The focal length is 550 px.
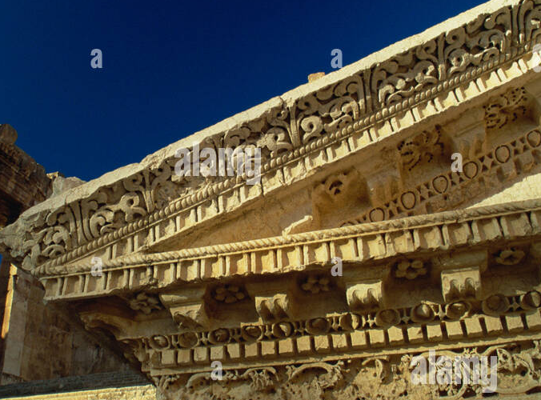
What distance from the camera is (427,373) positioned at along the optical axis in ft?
10.3

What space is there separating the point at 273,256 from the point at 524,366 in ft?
4.78

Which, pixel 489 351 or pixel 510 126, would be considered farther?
pixel 510 126

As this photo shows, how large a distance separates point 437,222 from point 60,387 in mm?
11083

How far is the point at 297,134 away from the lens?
3.82m

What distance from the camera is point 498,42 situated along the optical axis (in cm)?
394

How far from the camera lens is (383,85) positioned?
385 centimetres

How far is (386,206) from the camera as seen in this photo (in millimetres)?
3950

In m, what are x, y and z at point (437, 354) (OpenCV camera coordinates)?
(0.92, 0.87, 3.18)

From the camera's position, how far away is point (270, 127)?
3.86 metres

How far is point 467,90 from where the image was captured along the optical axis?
12.8 feet

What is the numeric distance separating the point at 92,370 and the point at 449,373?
21548mm

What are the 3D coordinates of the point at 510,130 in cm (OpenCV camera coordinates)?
(170, -49, 414)

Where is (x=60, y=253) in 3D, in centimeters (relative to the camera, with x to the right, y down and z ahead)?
(-143, 36, 364)

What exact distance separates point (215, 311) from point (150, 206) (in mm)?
868

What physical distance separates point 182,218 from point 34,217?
105 centimetres

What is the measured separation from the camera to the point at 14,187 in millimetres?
21902

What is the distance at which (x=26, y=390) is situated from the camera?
12.4 meters

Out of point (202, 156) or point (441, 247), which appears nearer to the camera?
point (441, 247)

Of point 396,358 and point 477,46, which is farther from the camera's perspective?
point 477,46

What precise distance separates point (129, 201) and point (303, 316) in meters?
1.43
